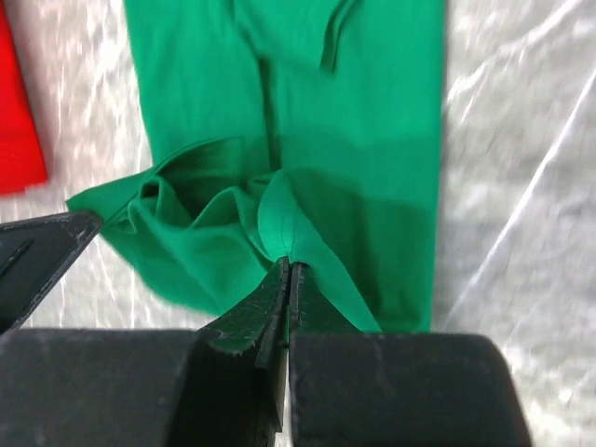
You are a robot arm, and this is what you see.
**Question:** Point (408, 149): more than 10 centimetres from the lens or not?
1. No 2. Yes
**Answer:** 2

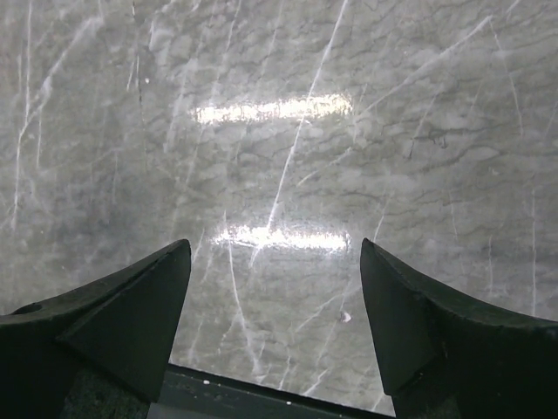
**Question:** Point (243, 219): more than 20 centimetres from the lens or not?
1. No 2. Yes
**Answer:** 2

